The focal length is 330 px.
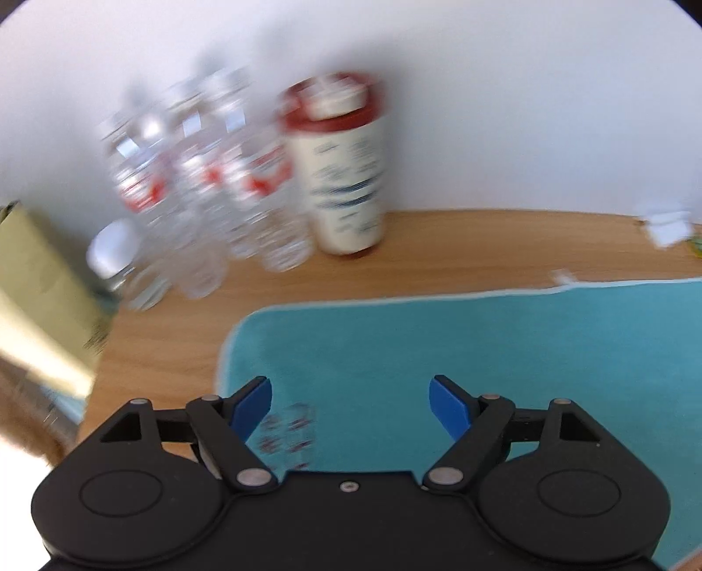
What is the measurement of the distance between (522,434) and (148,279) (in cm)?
42.3

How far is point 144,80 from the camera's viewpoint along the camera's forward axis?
253mm

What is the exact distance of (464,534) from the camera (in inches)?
1.62

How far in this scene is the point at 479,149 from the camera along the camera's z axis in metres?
0.336

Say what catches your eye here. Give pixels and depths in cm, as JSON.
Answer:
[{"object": "red-lidded cup", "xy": [342, 167], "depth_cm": 28.2}, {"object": "wooden tabletop", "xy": [175, 324], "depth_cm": 36.8}, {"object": "teal towel", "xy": [460, 351], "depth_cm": 29.7}]

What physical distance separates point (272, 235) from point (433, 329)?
0.641 ft

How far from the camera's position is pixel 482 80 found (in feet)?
0.874

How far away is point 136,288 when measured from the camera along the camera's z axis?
0.361 metres

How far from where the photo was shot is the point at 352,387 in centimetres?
29.4

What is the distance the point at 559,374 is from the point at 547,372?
0.044 ft

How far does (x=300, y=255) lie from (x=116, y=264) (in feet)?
0.758

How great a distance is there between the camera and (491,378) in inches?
10.79

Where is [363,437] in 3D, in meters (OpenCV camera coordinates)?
(0.011, 0.125, 0.266)

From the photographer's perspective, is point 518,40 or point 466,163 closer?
point 518,40

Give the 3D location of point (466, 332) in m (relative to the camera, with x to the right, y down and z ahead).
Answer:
(0.113, 0.038, 0.307)

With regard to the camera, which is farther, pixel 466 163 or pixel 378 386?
pixel 466 163

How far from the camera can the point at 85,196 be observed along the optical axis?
37.6 centimetres
